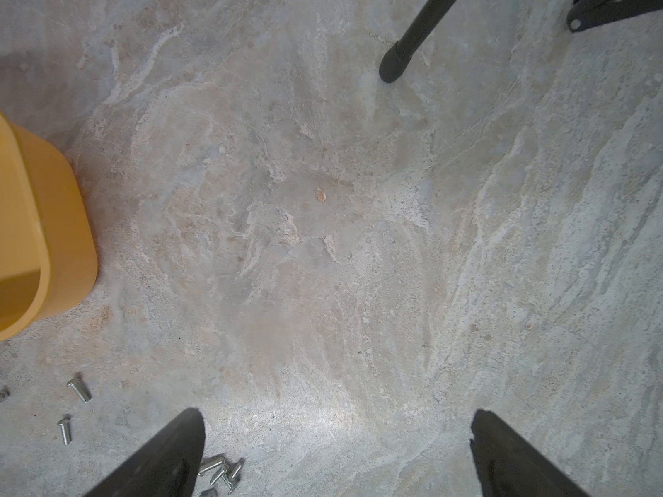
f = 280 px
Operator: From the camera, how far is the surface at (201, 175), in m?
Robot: 0.252 m
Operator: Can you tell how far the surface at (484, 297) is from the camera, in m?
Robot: 0.231 m
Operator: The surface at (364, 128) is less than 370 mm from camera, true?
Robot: yes
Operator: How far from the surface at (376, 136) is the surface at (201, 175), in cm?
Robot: 15.6 cm
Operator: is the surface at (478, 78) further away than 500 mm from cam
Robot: no
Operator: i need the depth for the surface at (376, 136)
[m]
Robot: 0.239 m
